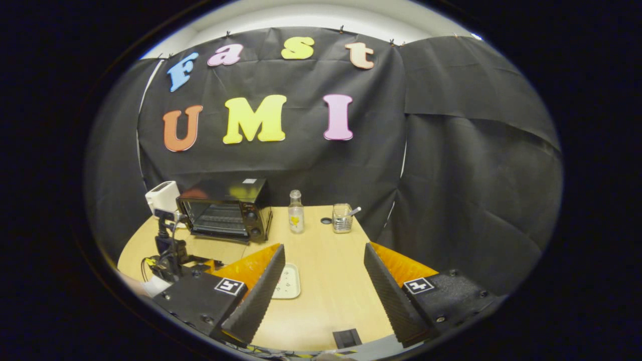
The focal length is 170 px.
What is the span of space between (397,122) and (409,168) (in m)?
0.345

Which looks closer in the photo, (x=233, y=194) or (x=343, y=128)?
(x=233, y=194)

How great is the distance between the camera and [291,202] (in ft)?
1.891

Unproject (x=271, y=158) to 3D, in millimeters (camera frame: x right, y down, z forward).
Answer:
(-274, -163, 830)

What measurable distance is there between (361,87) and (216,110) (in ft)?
2.760

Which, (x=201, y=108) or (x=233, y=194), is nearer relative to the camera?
(x=233, y=194)

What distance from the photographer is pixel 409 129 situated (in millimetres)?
862

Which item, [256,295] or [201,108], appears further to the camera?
[201,108]

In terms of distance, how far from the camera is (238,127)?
73.9 centimetres

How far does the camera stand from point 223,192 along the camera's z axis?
503 millimetres

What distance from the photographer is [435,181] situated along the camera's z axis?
704 millimetres

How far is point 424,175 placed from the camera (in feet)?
2.569

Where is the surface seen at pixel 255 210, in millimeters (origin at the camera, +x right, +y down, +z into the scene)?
(-208, 92, 469)

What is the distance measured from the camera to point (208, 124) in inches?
25.57

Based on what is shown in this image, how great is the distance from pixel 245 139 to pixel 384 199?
3.194 ft

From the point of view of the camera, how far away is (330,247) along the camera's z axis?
0.527 m

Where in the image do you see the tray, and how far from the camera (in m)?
(290, 282), 0.362 m

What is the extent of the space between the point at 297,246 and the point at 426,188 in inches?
29.83
